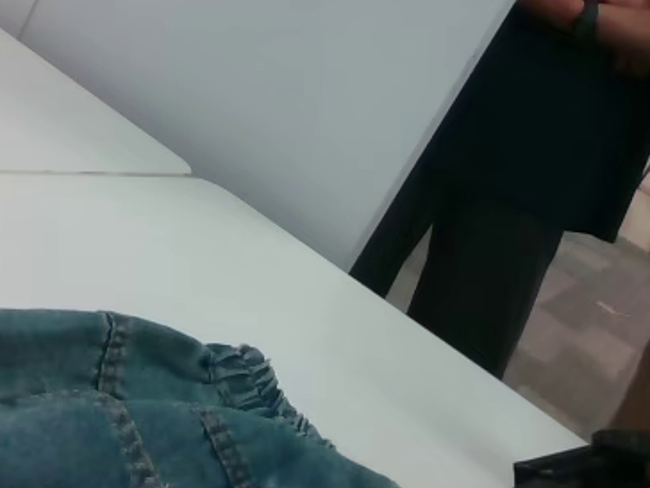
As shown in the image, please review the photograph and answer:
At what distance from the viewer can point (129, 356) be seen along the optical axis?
17.61 inches

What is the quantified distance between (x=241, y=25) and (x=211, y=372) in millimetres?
520

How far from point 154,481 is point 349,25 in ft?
1.896

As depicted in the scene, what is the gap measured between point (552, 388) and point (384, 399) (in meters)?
2.204

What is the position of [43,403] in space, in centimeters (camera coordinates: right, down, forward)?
(-10.0, 5.6, 38.3)

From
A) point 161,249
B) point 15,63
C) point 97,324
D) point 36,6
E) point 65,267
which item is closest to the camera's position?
point 97,324

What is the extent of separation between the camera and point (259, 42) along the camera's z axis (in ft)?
3.035

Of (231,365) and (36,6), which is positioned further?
(36,6)

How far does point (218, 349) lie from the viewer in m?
0.487

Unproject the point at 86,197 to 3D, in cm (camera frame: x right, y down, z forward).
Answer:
(-15.1, -2.9, 68.1)

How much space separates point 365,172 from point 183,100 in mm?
183

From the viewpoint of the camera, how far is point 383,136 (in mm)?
886

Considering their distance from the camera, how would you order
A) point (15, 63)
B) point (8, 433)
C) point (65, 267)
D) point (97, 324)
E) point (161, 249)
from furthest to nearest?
point (15, 63), point (161, 249), point (65, 267), point (97, 324), point (8, 433)

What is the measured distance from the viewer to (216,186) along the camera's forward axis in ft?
2.851

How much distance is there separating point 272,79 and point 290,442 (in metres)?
0.535

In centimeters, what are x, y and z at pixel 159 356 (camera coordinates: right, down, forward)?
(-7.0, 4.8, 45.9)

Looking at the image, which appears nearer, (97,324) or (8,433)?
(8,433)

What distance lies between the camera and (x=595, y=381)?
9.653ft

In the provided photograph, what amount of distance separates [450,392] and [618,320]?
2.862 metres

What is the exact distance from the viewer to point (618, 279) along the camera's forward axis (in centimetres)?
352.3

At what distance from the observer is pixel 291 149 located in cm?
91.5

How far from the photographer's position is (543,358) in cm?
291.2

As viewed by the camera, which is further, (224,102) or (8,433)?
(224,102)
